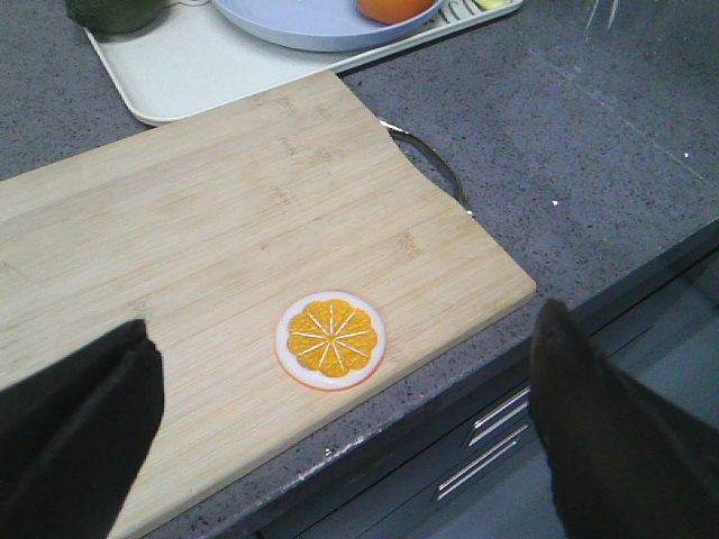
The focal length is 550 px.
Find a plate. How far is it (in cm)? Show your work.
Pixel: (308, 19)
Edge pixels: (237, 25), (420, 25)
Span in pixels = 420 − 237 = 183 px
Actual span ≈ 15.3 cm
Depth = focal length × actual span ÷ span in pixels = 550 × 15.3 ÷ 183 = 46.0 cm
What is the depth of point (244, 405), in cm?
26.8
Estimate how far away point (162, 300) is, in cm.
30.2
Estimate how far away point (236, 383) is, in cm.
27.5
